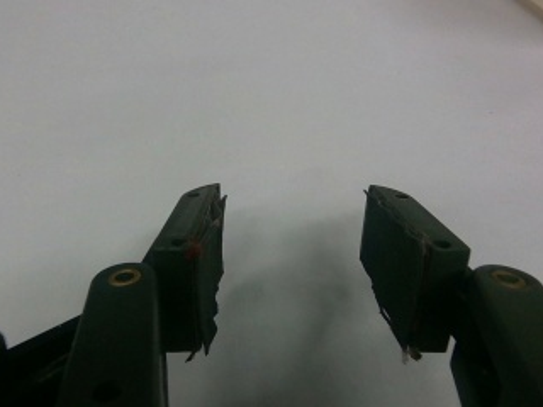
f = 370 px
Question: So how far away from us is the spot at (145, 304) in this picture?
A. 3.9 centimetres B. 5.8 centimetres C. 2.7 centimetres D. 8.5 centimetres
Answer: B

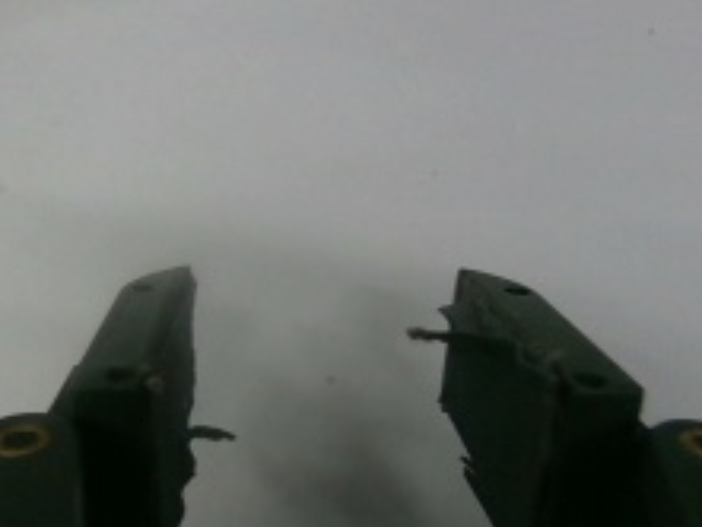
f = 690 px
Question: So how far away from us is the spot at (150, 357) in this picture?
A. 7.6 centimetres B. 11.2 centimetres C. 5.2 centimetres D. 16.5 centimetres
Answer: A

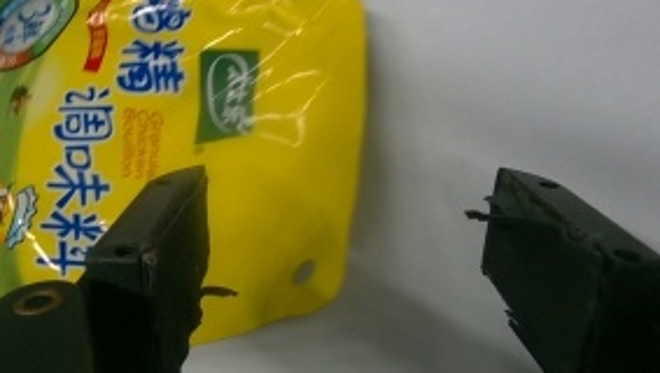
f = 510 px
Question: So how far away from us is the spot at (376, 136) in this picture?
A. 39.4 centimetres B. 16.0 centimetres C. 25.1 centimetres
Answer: B

